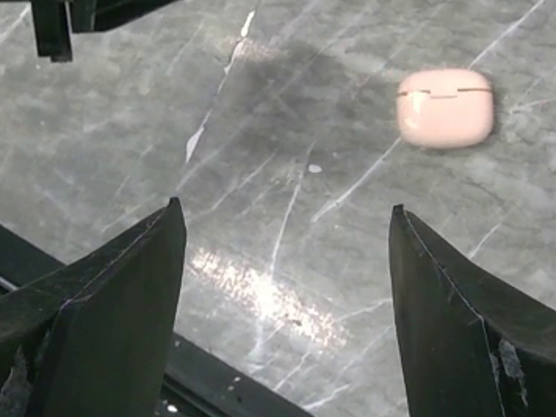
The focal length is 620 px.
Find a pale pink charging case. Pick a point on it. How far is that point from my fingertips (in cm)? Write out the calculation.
Where the fingertips would meet: at (283, 224), depth ≈ 14.9 cm
Pale pink charging case: at (442, 104), depth ≈ 34.3 cm
Forward = object depth - fingertip depth = 34.3 - 14.9 = 19.4 cm
Right of the fingertips ≈ 8.1 cm
Down from the fingertips ≈ -4.2 cm
Total distance = √(forward² + right² + down²) = √(19.4² + 8.1² + (-4.2)²) = 21.4 cm
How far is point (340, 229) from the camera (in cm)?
37.5
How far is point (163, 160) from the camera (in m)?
0.419
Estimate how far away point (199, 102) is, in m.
0.417
